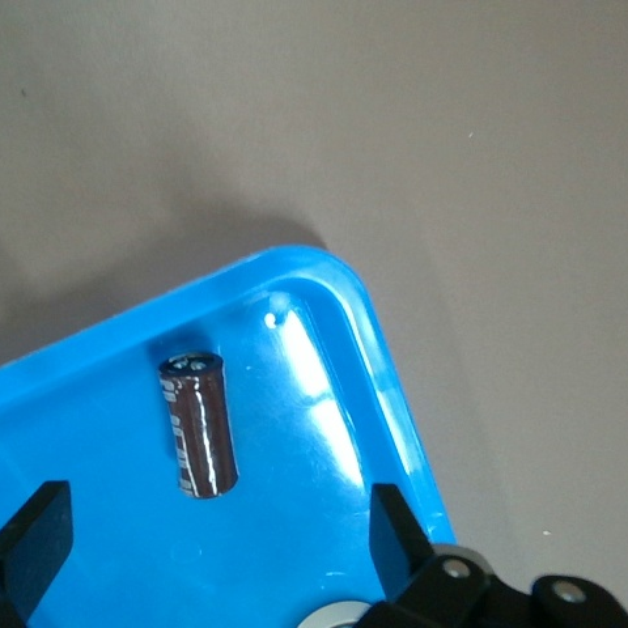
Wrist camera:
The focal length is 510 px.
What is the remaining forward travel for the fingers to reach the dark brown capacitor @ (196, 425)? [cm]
5.8 centimetres

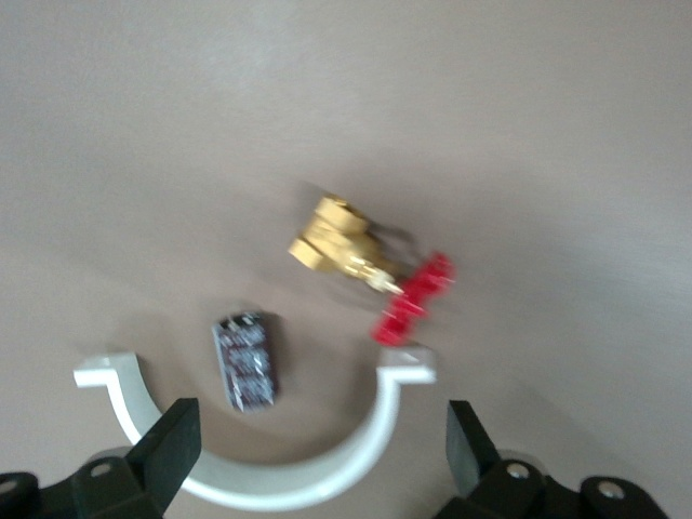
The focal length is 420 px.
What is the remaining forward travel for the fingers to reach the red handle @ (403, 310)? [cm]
2.2 centimetres

